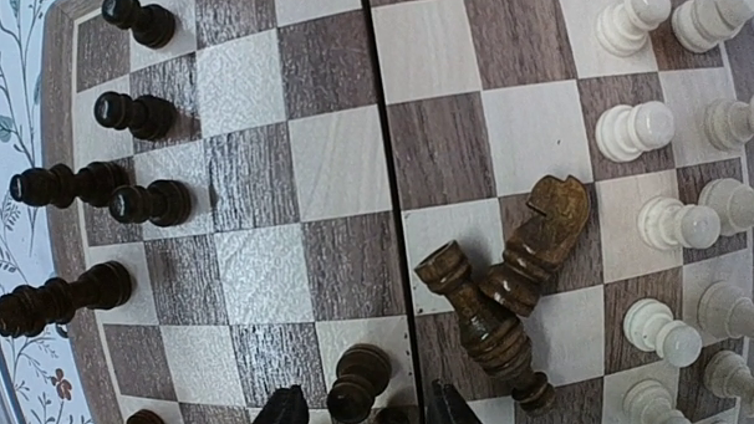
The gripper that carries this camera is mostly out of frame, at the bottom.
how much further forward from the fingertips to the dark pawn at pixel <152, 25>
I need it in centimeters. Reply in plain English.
Counting only the direction the gripper points, the dark pawn at pixel <152, 25> is ahead of the jaw tips by 7.3 cm.
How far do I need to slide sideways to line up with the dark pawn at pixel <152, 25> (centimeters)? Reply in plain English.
To line the gripper up with the dark pawn at pixel <152, 25>, it needs to move 7.0 cm to the left.
